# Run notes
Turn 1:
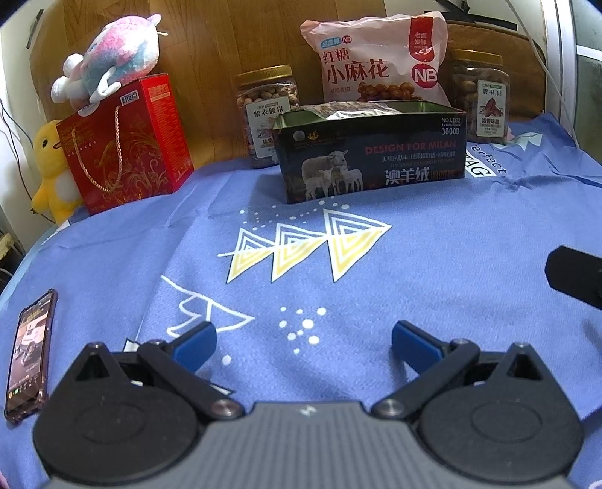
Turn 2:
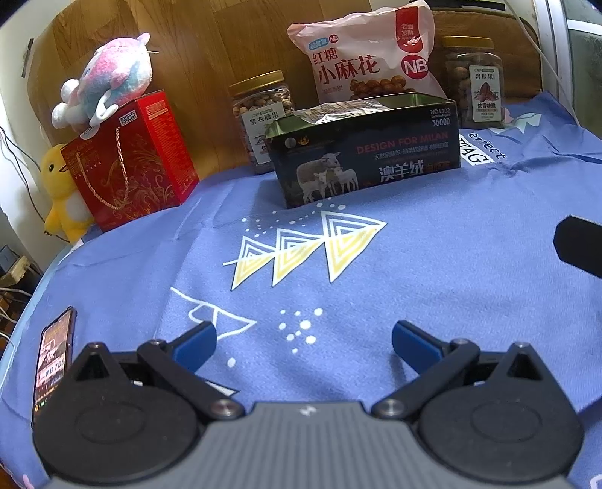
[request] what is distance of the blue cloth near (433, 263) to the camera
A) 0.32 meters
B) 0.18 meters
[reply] B) 0.18 meters
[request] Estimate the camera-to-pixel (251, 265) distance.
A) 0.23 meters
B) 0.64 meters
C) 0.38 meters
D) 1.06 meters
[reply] A) 0.23 meters
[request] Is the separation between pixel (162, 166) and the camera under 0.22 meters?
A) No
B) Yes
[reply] A) No
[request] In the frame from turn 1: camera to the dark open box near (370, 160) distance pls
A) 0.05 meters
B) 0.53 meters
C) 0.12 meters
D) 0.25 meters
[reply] D) 0.25 meters
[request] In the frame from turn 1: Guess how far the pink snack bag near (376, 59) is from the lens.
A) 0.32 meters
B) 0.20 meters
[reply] A) 0.32 meters
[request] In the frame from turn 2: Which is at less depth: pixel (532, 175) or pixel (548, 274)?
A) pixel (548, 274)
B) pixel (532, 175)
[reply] A) pixel (548, 274)
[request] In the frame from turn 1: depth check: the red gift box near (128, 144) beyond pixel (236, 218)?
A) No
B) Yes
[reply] B) Yes
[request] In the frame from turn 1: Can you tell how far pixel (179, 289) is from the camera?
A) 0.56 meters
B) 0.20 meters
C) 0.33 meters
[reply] B) 0.20 meters
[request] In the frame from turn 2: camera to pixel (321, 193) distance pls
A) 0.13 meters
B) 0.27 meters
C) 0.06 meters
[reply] B) 0.27 meters
